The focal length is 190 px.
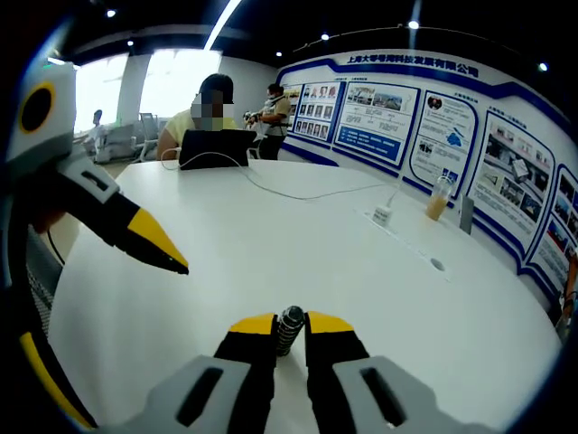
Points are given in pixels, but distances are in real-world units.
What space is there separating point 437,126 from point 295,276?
2210 mm

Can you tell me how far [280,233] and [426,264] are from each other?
0.29 m

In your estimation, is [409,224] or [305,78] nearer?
[409,224]

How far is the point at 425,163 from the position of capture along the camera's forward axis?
5.262 ft

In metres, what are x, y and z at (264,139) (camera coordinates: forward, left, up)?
(2.182, 0.347, 1.042)

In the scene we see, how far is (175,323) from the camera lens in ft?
0.41

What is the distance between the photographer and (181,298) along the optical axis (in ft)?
0.48

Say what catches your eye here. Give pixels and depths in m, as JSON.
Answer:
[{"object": "small dark spring", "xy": [291, 318], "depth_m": 0.104}]

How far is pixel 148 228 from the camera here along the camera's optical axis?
0.09 metres

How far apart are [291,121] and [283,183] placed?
361.4 cm

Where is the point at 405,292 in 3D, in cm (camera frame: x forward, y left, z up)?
(21.8, -15.6, -9.5)

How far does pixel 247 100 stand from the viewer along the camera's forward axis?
3.79m

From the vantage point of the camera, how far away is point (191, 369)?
0.04m

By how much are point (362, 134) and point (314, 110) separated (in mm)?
1159

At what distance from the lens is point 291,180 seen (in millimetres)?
548

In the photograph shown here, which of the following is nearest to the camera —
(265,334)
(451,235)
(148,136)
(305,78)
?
(265,334)

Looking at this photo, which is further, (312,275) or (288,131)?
(288,131)

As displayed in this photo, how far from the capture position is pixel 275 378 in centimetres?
10.7
